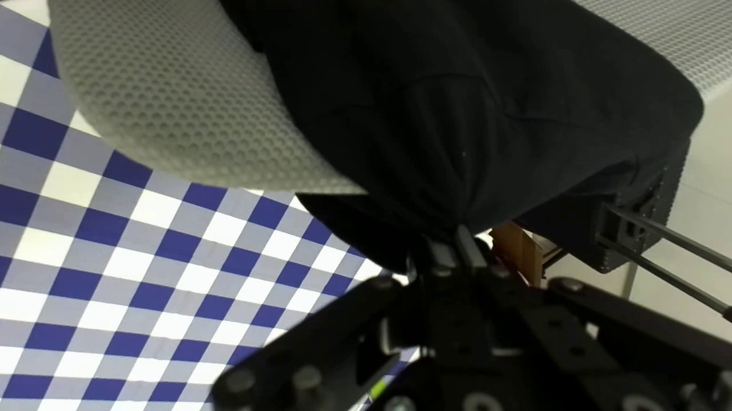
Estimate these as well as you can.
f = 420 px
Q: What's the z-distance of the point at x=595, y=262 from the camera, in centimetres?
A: 135.6 cm
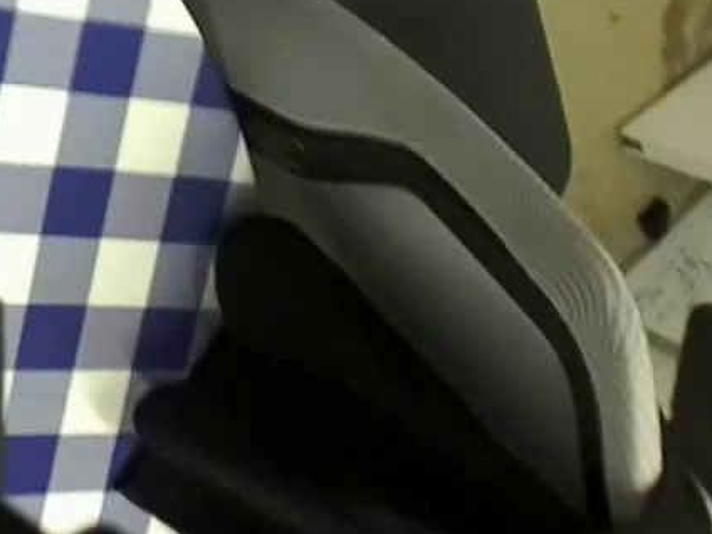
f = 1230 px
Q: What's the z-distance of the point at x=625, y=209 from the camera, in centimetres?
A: 243.2 cm
